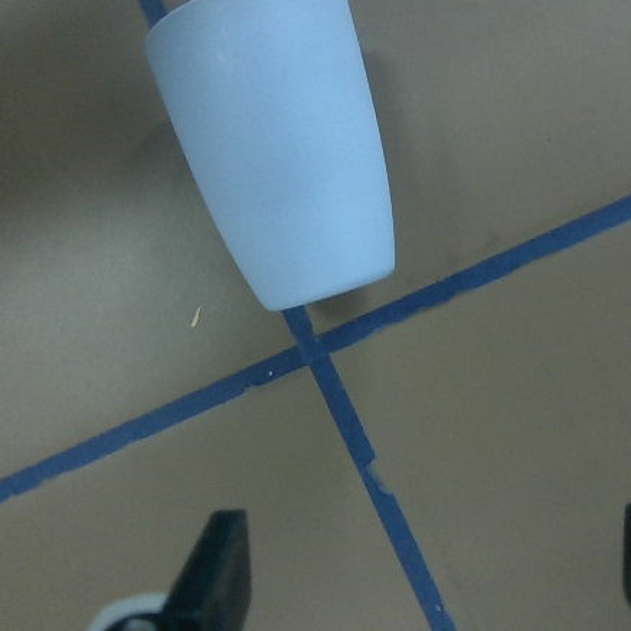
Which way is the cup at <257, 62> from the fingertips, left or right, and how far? 0.054 m to the left
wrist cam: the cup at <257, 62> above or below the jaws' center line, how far 0.124 m up
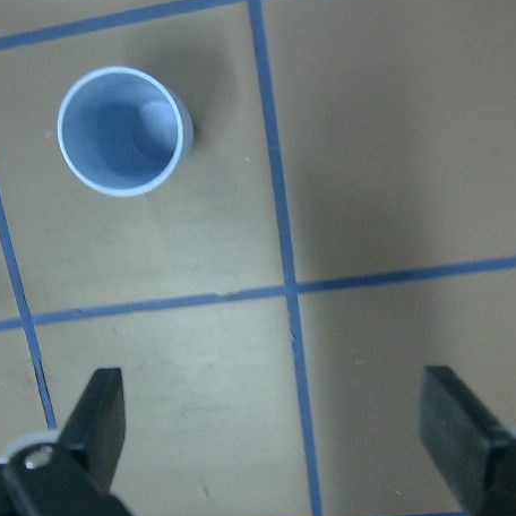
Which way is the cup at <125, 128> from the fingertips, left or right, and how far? 0.102 m to the left
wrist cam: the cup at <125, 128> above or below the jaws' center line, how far 0.082 m up
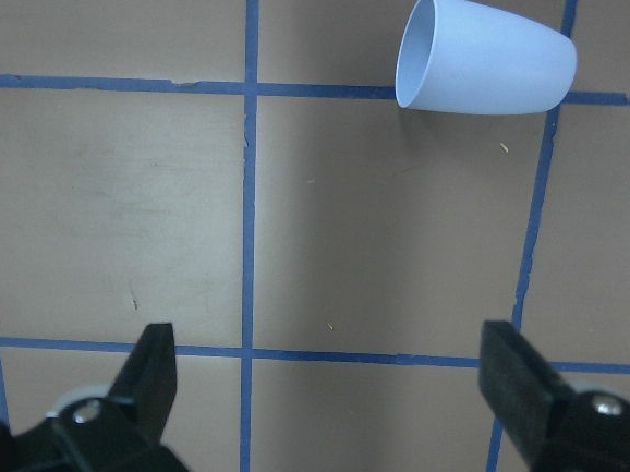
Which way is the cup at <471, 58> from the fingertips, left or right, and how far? 0.099 m to the right
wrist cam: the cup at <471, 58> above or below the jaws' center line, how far 0.097 m up
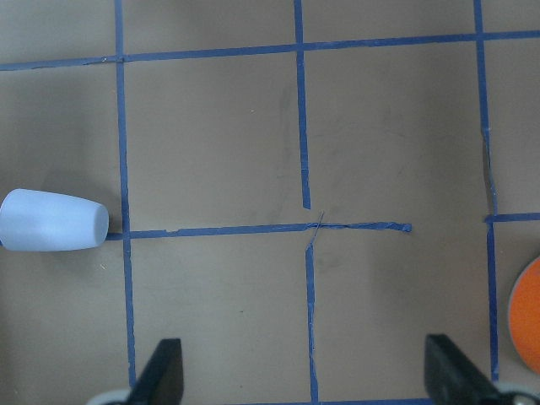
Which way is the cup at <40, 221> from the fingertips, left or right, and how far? 0.285 m to the left
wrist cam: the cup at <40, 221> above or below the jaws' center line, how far 0.006 m up
